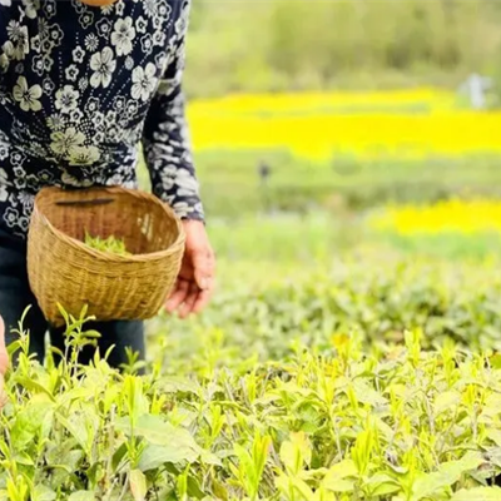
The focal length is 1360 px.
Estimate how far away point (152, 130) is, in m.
2.875
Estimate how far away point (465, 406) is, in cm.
203.0
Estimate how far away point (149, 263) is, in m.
2.431
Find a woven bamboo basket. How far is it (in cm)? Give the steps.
Position in the image: (97, 267)
Edges: (28, 251), (182, 256)
Size in pixels = sqrt((182 - 28)^2 + (256 - 251)^2) = 154 px
Real size ≈ 28.0 cm
Depth = focal length * real size / size in pixels = 1360 * 28.0 / 154 = 247.3 cm
